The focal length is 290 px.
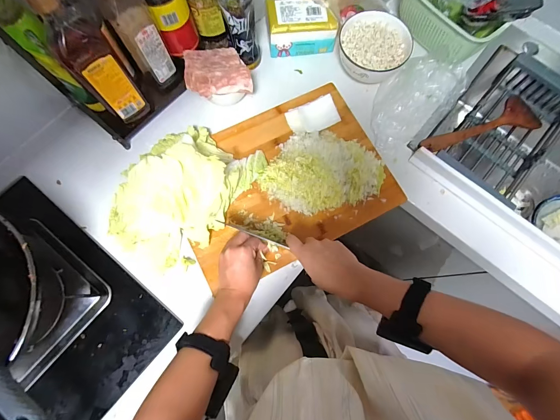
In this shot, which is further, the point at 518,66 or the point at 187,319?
the point at 518,66

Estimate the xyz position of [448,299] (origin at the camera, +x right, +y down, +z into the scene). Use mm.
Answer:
(185, 98, 305)

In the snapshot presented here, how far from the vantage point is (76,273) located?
547mm

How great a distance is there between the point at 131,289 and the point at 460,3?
0.837 meters

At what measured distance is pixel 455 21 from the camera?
1.922 feet

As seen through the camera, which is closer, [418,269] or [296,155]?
[296,155]

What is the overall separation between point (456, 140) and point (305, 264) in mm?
453

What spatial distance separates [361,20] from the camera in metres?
0.616

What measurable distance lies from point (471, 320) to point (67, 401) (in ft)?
2.033

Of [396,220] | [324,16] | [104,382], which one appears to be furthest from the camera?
[396,220]

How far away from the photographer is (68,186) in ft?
1.969

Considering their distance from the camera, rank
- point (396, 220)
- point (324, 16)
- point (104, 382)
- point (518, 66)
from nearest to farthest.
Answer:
point (104, 382)
point (324, 16)
point (518, 66)
point (396, 220)

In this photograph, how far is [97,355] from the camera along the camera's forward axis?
1.653ft

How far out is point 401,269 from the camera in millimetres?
1286

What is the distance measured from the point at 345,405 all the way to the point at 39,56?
2.068ft

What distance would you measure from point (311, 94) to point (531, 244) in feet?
1.784

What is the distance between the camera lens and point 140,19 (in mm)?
532

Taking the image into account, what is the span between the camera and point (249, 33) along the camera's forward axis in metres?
0.579

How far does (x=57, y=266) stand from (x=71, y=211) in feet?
0.367

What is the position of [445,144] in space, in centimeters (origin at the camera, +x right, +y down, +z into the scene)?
(35.6, -14.0, 61.0)

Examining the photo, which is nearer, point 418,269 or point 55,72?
point 55,72

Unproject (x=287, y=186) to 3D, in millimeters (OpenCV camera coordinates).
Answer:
(15, -43, 535)

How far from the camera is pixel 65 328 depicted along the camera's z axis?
51.6cm
